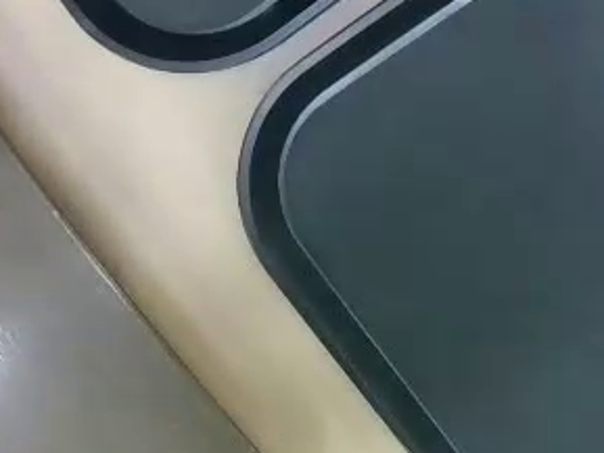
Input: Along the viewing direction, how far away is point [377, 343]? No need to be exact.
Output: 32 centimetres
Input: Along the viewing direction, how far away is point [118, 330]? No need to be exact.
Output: 31 centimetres
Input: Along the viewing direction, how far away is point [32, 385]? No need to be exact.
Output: 32 centimetres
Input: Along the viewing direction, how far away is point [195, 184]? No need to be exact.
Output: 30 centimetres
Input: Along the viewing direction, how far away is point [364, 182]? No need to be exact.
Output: 30 centimetres
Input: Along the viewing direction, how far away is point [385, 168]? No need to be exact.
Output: 29 centimetres
